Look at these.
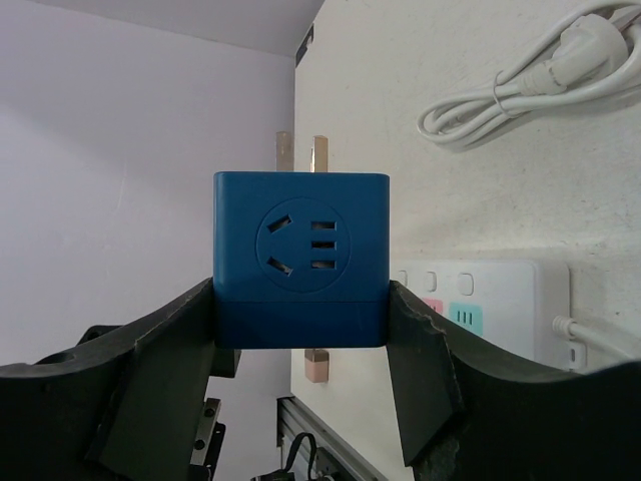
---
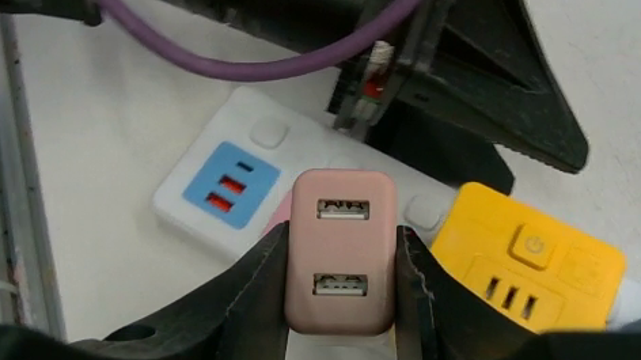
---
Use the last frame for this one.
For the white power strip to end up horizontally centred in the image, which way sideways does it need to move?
right
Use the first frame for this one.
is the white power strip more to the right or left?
right
